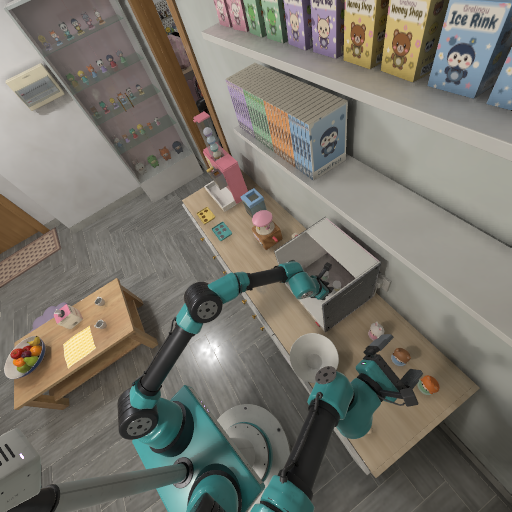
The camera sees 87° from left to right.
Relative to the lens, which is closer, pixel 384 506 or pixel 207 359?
pixel 384 506

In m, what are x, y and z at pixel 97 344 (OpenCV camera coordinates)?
(-1.124, 0.628, 1.904)

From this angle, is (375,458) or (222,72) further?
(222,72)

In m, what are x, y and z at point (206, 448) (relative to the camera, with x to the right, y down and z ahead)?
(-0.186, 0.722, 1.007)

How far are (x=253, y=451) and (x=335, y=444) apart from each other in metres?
0.486

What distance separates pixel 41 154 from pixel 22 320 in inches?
66.12

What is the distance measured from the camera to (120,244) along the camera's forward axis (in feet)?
9.873

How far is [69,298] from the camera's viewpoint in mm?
2740

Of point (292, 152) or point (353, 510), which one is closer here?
point (292, 152)

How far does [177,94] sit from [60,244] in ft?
7.528

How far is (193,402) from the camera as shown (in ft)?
3.638

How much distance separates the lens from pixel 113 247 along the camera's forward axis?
301.0cm

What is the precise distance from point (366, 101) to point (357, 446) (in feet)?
3.485

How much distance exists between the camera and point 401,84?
0.420 meters

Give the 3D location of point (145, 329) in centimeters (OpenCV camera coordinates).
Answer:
(-95.5, 63.6, 232.2)

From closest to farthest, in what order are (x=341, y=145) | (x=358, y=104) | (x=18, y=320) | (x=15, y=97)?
(x=358, y=104) → (x=341, y=145) → (x=15, y=97) → (x=18, y=320)

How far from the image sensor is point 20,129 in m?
2.458

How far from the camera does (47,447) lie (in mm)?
1969

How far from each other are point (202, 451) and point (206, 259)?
1754 millimetres

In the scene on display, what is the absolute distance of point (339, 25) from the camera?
0.477m

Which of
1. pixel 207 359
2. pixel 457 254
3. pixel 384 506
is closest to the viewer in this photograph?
pixel 457 254

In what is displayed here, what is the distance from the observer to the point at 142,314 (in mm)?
2416

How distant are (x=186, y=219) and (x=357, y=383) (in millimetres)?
2657
